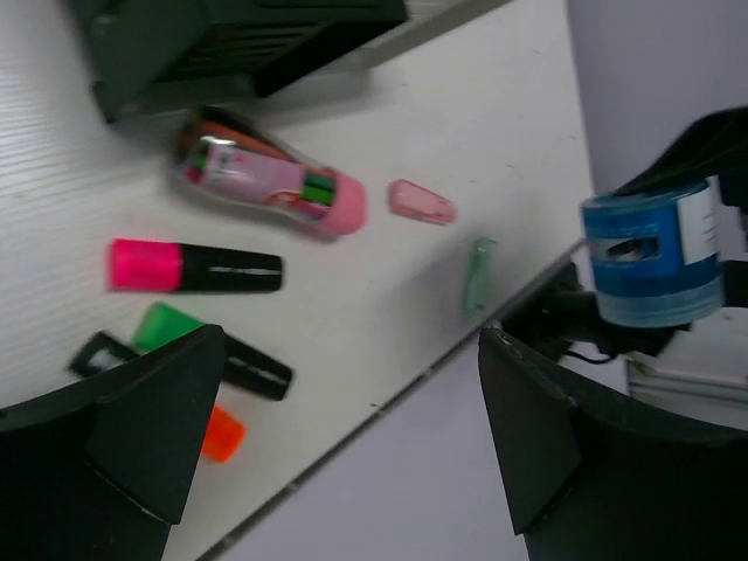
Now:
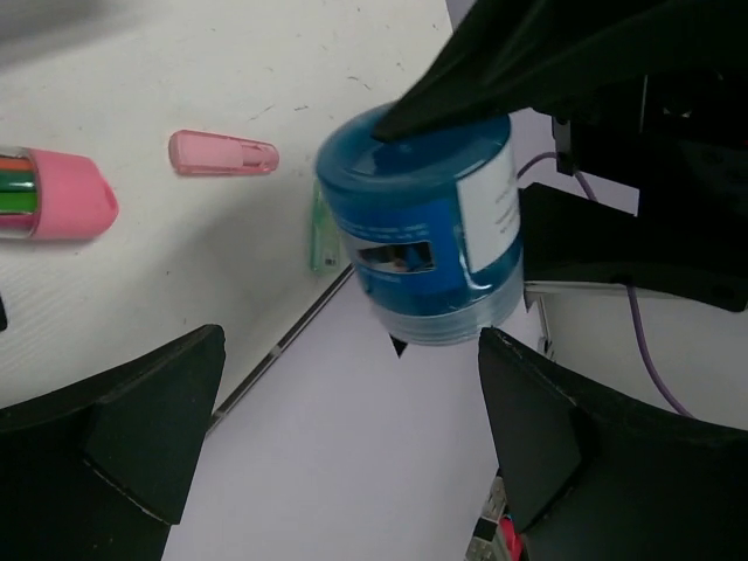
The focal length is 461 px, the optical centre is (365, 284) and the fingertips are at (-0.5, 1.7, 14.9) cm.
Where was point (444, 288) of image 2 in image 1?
[665, 273]
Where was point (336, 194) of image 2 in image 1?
[597, 211]
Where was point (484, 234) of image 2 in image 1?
[694, 238]
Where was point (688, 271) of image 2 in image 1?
out of view
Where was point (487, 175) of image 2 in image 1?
[697, 199]
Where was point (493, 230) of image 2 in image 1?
[700, 238]
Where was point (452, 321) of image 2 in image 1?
[666, 304]
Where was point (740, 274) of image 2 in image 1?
out of view
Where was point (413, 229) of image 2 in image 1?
[649, 227]
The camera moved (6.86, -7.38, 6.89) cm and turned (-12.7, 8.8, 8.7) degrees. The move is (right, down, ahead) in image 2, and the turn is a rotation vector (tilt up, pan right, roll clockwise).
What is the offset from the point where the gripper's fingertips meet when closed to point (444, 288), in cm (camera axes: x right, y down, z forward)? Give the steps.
Match in image 1: (665, 273)
Lens distortion: small
With the camera's turn undone = (665, 273) rotated by (12.7, -8.8, -8.7) degrees = (570, 135)
Shift in y = 135 - 288 = -153 px
Pixels from centre = 135 - 284 = -149 px
Depth = (focal length × move down - pixels from centre × move ahead) / shift = (461 × (-7.38) - (-149) × 6.89) / (-153) = (-3402.18 - (-1026.61)) / (-153) = -2375.57 / (-153) = 15.5 cm
Right of the camera = (x - centre x) × depth / focal length = (444 - 365) × 15.5 / 461 = 2.7 cm
Down from the camera = (y - centre y) × depth / focal length = (288 - 284) × 15.5 / 461 = 0.1 cm
From the fingertips = (right, down, depth) - fingertips = (2.7, 0.1, 15.5) - (-0.5, 1.7, 14.9) = (3.2, -1.6, 0.6) cm
Between the fingers? no
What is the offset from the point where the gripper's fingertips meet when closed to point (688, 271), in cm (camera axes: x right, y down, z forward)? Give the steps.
Match in image 1: out of view, so can't triangulate
Estimated depth ≈ 16.7 cm
Right of the camera ≈ 11.9 cm
Down from the camera ≈ -0.5 cm
From the fingertips = (right, down, depth) - fingertips = (11.9, -0.5, 16.7) - (-0.5, 1.7, 14.9) = (12.4, -2.2, 1.8) cm
Between the fingers? no
